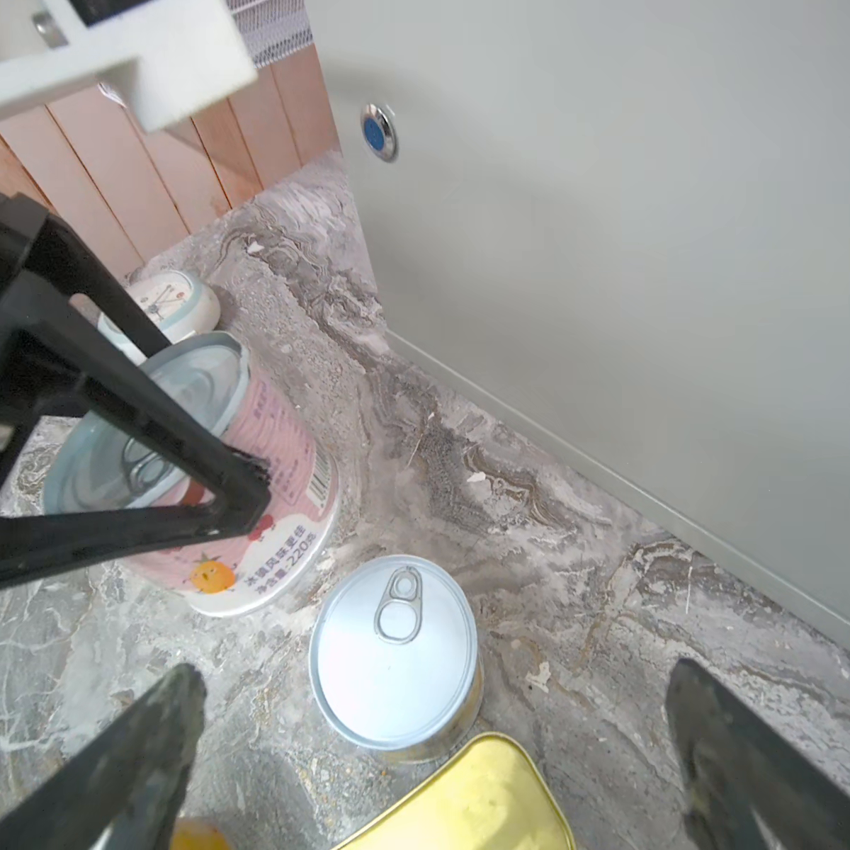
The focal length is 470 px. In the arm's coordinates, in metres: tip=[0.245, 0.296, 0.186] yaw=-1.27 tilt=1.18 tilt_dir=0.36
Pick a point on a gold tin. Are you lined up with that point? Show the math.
Gold tin: pixel (467, 802)
Going straight down, the gripper lands at: (473, 767)
Offset right in the image: about -0.002 m
Offset up in the image: about -0.010 m
Image right, in the arm's axes = (cos(yaw), sin(yaw)) = (cos(-1.27), sin(-1.27)) = (0.296, -0.955)
Image up, in the arm's axes = (-sin(yaw), cos(yaw)) = (0.955, 0.296)
Move = offset right * image right + offset up * image up = -0.002 * (0.296, -0.955) + (-0.010) * (0.955, 0.296) = (-0.010, -0.001) m
New position = tip + move = (0.245, 0.296) + (-0.010, -0.001) = (0.235, 0.295) m
Distance to move = sqrt((-0.010)^2 + (-0.001)^2) = 0.010 m
Lined up (within 0.02 m)? 0.010 < 0.02, so yes
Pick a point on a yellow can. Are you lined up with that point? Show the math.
Yellow can: pixel (394, 656)
Going straight down, the gripper lands at: (473, 767)
Offset right in the image: about -0.030 m
Offset up in the image: about 0.038 m
Image right, in the arm's axes = (cos(yaw), sin(yaw)) = (cos(-1.27), sin(-1.27)) = (0.296, -0.955)
Image up, in the arm's axes = (-sin(yaw), cos(yaw)) = (0.955, 0.296)
Move = offset right * image right + offset up * image up = -0.030 * (0.296, -0.955) + 0.038 * (0.955, 0.296) = (0.027, 0.040) m
New position = tip + move = (0.245, 0.296) + (0.027, 0.040) = (0.272, 0.336) m
Distance to move = sqrt(0.027^2 + 0.040^2) = 0.048 m
Lined up (within 0.02 m)? 0.048 >= 0.02, so no
